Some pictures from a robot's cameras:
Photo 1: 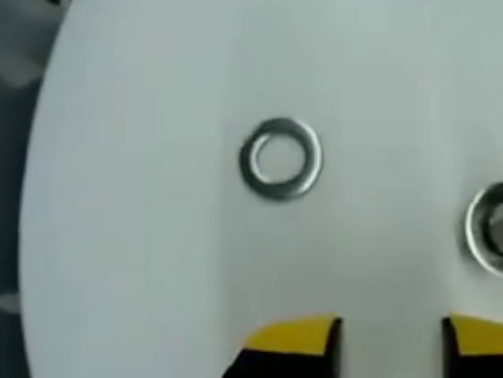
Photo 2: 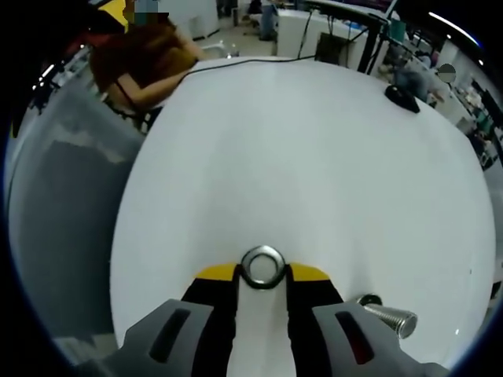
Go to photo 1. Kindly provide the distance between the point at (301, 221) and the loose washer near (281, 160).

about 2.7 cm

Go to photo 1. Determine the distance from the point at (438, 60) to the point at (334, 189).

about 7.5 cm

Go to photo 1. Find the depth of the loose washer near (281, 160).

about 15.2 cm

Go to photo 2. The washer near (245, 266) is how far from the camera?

about 11.7 cm

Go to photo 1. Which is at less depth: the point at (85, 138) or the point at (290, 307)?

the point at (290, 307)

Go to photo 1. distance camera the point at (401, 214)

about 13.2 cm

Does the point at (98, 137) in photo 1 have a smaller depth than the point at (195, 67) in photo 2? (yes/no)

yes

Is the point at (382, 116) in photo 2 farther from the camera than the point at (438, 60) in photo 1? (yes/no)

yes

